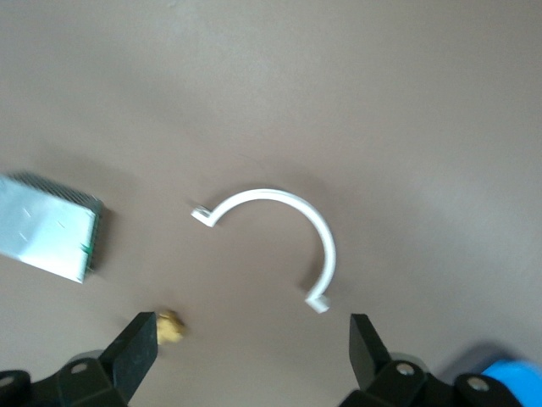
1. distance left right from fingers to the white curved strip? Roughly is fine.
Left 7 cm
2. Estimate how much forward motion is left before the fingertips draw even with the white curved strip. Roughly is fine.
About 23 cm
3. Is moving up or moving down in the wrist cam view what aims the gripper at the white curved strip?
Up
